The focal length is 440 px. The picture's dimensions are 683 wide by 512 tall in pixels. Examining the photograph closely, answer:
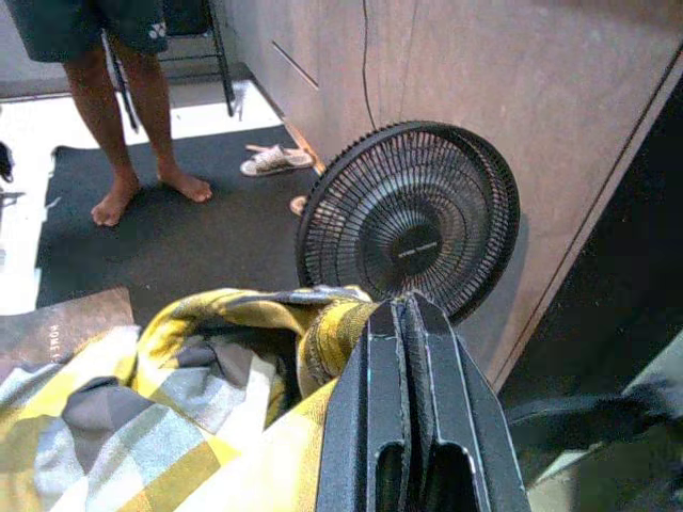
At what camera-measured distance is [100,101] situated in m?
1.057

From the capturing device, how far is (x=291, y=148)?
1.463 metres

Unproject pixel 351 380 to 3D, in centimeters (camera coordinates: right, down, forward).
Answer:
(0.1, 2.3, 8.1)

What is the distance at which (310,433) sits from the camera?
3.94 inches

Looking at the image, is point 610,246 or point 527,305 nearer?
point 610,246

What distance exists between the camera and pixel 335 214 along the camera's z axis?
0.536 metres

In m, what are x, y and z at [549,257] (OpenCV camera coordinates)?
(0.318, 0.001, 0.682)

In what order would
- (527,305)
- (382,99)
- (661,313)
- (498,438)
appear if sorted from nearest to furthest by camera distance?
1. (498,438)
2. (661,313)
3. (527,305)
4. (382,99)

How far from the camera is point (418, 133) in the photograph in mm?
545

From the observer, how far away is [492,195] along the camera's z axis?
61.8cm

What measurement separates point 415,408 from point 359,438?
0.012 meters

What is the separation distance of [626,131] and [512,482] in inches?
22.91

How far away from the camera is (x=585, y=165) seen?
582 mm

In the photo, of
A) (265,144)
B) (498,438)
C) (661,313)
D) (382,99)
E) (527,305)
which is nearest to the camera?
(498,438)

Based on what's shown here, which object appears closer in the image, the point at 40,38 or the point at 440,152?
the point at 440,152

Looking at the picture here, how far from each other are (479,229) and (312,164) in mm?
860

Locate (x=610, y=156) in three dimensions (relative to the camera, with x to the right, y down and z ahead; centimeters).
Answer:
(33.4, -12.7, 54.7)

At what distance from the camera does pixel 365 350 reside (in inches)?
3.41

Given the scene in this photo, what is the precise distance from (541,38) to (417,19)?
0.962ft

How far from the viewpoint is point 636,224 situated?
502mm

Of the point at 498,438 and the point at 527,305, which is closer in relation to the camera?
the point at 498,438

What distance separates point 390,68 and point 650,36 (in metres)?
0.532
